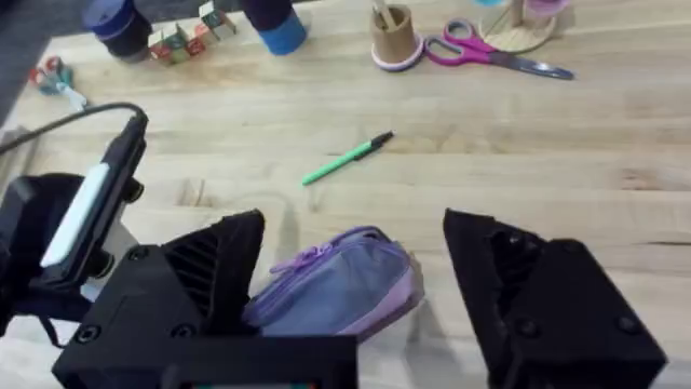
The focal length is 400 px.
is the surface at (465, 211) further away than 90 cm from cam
no

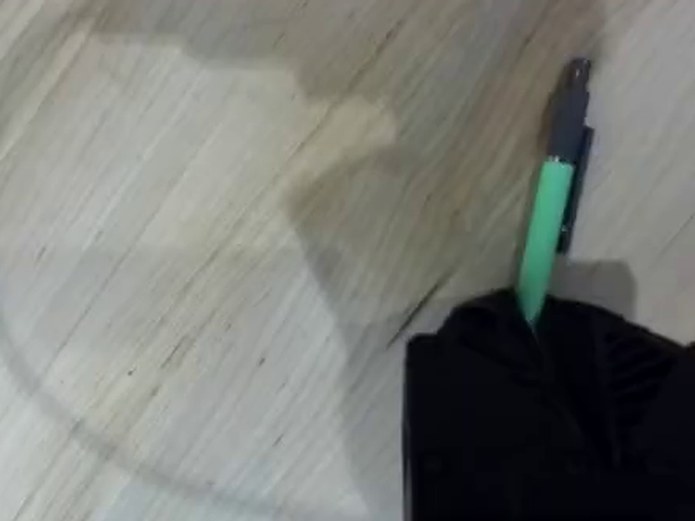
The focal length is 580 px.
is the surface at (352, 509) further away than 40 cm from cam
no

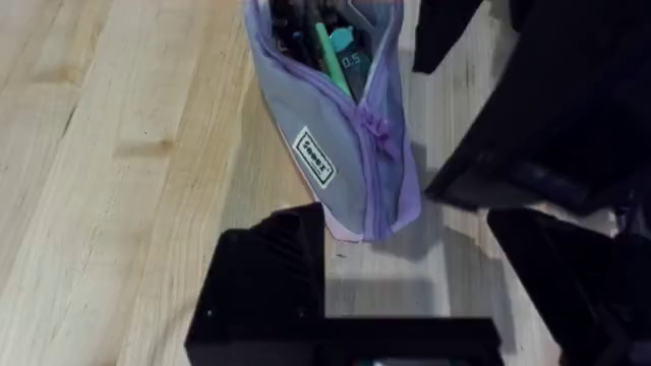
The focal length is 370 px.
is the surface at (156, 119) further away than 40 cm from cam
no

